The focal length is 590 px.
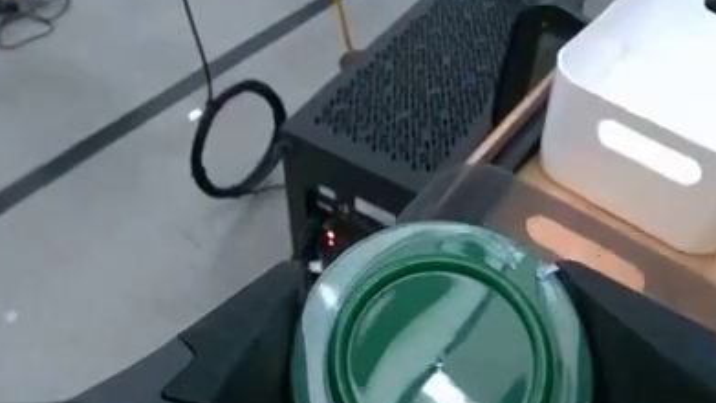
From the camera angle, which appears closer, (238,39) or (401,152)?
(401,152)

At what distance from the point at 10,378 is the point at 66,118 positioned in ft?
2.496

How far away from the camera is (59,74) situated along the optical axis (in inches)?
69.33

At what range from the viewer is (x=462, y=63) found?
905 mm

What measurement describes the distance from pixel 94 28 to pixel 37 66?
0.231m

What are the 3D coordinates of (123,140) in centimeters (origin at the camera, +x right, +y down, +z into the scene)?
(-62.2, -16.4, 158.5)

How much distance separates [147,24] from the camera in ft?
6.350

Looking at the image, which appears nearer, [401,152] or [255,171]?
[401,152]

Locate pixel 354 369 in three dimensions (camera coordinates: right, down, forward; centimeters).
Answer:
(0.0, 2.3, 8.2)

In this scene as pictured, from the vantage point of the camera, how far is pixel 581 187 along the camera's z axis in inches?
14.12

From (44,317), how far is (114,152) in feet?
1.583

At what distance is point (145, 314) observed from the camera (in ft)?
4.102

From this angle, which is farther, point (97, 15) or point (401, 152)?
point (97, 15)

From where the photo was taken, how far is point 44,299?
4.176ft

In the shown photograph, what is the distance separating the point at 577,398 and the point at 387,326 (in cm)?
2.8

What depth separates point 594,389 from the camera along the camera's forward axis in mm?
85

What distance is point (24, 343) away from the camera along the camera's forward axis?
3.959 ft

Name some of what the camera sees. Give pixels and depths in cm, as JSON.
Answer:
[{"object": "green-lidded jar", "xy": [442, 363], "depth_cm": 8.2}]
